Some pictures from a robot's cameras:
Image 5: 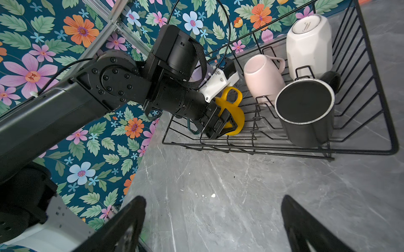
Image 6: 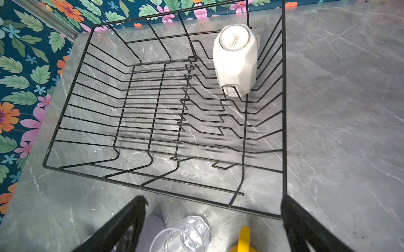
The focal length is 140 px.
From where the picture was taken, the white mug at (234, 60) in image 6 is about 216 millimeters away.
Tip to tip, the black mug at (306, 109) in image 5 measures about 119 millimeters.
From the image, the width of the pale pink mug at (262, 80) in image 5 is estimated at 88 millimeters.
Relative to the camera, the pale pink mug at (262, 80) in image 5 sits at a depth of 308 millimeters.
